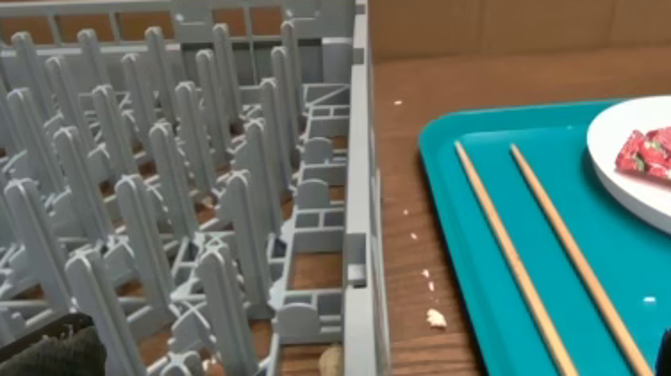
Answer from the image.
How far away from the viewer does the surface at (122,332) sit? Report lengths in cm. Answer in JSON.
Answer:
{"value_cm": 25.8}
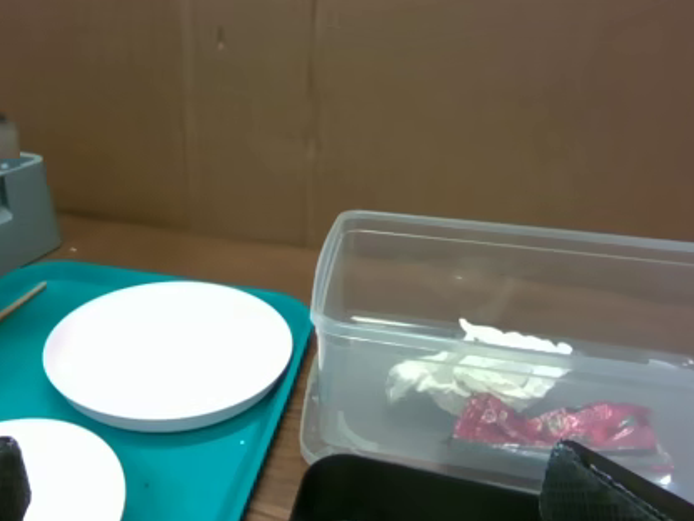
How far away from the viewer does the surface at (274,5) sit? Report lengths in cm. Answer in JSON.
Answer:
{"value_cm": 54.5}
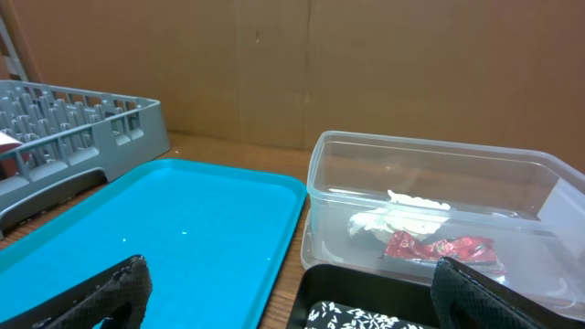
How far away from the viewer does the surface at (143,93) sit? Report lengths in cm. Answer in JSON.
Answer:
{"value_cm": 71.0}
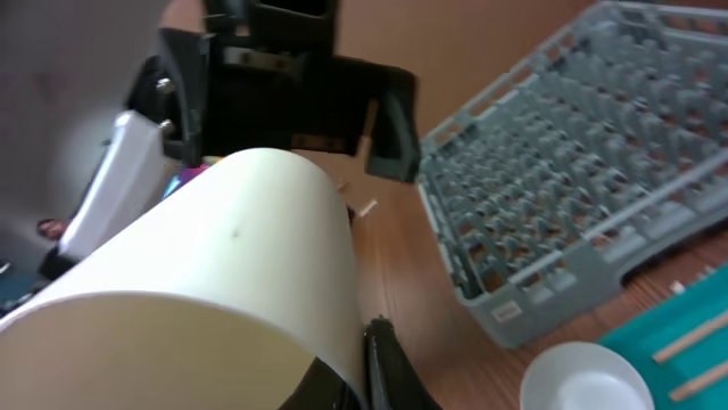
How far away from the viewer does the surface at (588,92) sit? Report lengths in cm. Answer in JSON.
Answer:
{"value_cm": 66.7}
